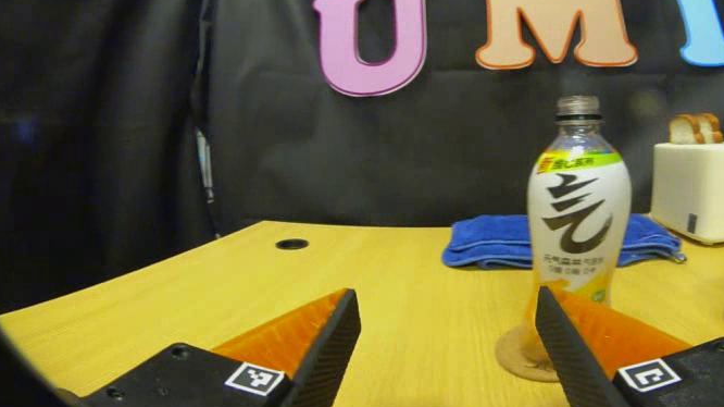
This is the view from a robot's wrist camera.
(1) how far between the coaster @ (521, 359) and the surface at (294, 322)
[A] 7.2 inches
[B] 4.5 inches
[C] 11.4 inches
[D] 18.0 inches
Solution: A
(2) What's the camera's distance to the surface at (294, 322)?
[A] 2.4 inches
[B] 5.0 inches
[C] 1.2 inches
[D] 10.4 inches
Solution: B
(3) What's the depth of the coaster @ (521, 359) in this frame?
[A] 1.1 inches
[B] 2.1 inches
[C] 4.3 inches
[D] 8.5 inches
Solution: D
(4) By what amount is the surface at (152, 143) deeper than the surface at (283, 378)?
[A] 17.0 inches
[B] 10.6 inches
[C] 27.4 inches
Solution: C
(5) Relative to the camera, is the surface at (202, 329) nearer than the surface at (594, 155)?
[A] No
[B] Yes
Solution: A
